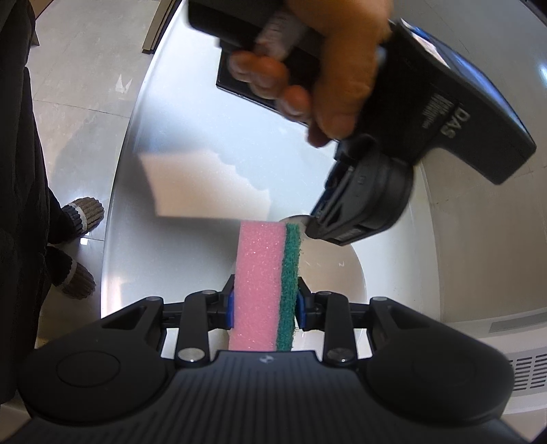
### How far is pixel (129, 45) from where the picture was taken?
Around 113.9 centimeters

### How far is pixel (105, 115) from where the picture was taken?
Around 102.2 centimeters

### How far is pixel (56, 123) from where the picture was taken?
Around 86.7 centimeters

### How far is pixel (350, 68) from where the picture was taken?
Around 8.3 centimeters

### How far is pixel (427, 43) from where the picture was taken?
Around 7.3 centimeters

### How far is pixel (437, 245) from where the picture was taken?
Around 48.2 centimeters

